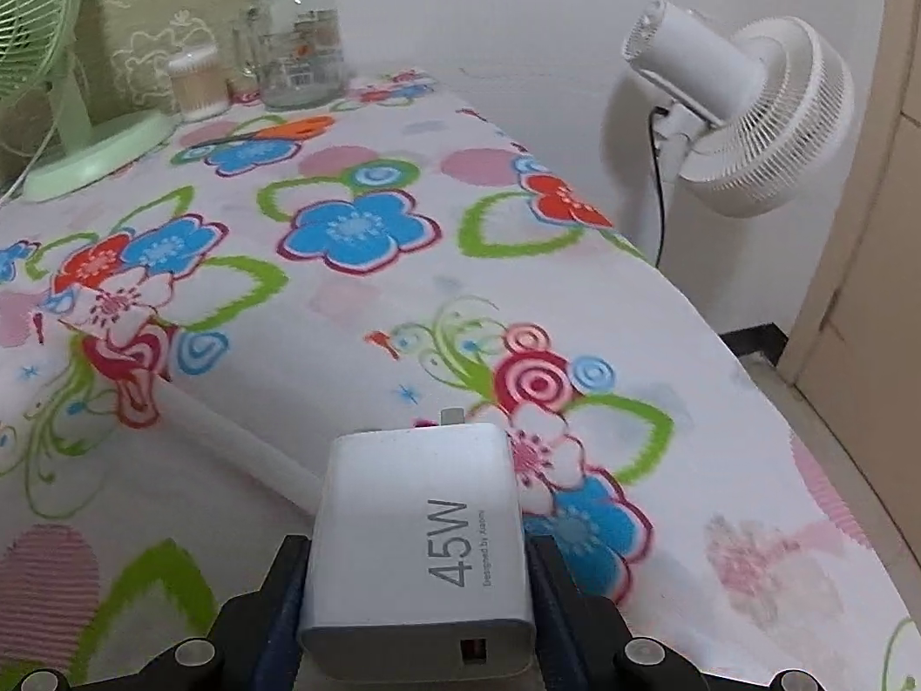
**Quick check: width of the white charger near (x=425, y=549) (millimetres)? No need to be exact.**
43 millimetres

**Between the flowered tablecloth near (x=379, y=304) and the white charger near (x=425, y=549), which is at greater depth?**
the flowered tablecloth

